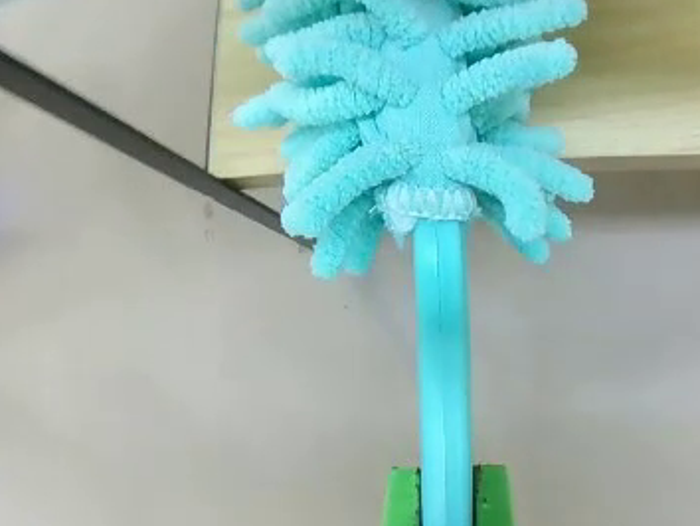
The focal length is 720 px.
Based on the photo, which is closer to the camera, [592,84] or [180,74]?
[592,84]

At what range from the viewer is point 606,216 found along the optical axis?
34.1cm

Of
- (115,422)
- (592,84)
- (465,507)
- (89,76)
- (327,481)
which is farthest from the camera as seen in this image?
(89,76)

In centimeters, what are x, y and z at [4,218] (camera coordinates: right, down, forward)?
(-23.0, -3.1, 43.7)

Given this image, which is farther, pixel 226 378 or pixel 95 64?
pixel 95 64

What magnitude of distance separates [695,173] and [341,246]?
0.890 ft

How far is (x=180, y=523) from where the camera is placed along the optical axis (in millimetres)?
378

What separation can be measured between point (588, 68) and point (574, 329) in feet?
0.58

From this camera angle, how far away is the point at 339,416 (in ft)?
1.19

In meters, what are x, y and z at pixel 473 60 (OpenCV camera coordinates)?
(0.022, -0.036, 0.122)

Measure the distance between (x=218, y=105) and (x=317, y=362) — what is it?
18.3cm

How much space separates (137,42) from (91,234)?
0.408 ft

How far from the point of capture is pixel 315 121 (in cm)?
12.6

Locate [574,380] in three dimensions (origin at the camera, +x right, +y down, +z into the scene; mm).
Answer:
(110, 57, 334)

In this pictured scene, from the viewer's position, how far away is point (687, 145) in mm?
181

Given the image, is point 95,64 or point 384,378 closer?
point 384,378

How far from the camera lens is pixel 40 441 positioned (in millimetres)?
409

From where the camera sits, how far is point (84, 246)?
41.7 cm

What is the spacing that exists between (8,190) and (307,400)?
249mm

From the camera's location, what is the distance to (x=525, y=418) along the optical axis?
33.8 cm

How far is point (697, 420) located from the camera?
0.32 m

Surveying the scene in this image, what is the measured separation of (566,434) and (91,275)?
28.5 cm

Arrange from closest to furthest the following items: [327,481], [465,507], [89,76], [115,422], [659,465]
[465,507] < [659,465] < [327,481] < [115,422] < [89,76]
